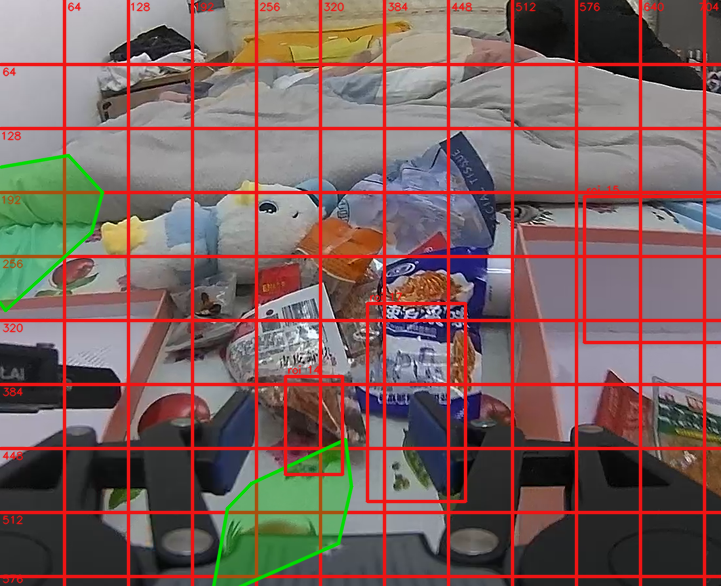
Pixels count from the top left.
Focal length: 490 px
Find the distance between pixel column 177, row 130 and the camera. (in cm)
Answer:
76.0 cm.
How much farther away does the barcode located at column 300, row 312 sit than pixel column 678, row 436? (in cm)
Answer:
13.7 cm more distance.
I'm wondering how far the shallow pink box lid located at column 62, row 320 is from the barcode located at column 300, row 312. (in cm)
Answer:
Around 31.2 cm.
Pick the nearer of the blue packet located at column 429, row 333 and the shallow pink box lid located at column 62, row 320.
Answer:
The blue packet, by the look of it.
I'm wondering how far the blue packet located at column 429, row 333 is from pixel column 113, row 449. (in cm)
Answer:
36.0 cm
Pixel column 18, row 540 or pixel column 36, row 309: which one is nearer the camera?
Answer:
pixel column 18, row 540
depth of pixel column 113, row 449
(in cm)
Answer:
The depth is 8.4 cm.
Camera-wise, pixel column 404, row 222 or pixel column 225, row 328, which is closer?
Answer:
That's pixel column 225, row 328.
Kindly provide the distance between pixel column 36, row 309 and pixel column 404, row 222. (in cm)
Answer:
Around 46.6 cm.
